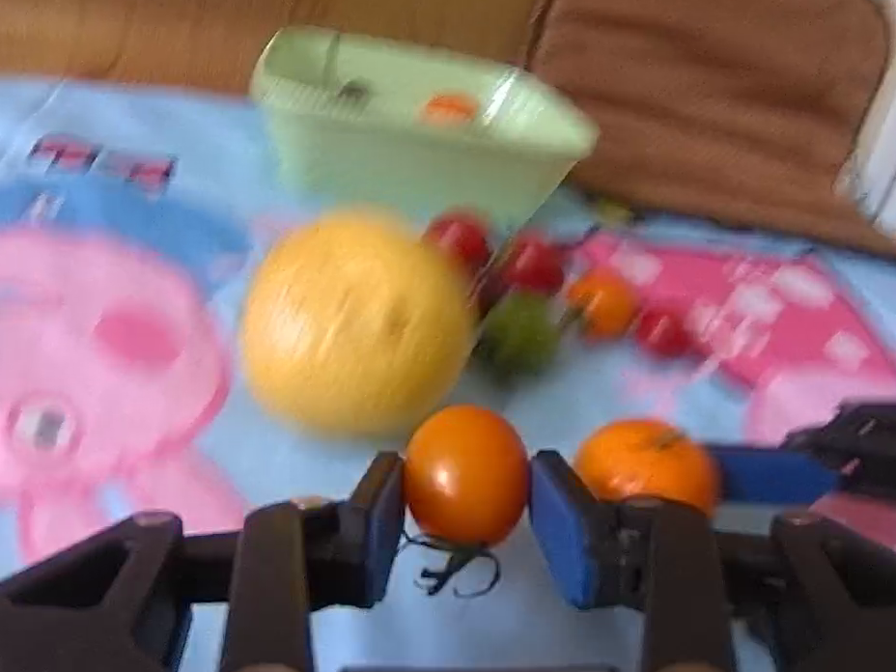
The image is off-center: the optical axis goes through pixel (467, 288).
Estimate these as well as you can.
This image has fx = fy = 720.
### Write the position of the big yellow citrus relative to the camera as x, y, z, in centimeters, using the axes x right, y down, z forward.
(-3.2, 0.6, 18.6)

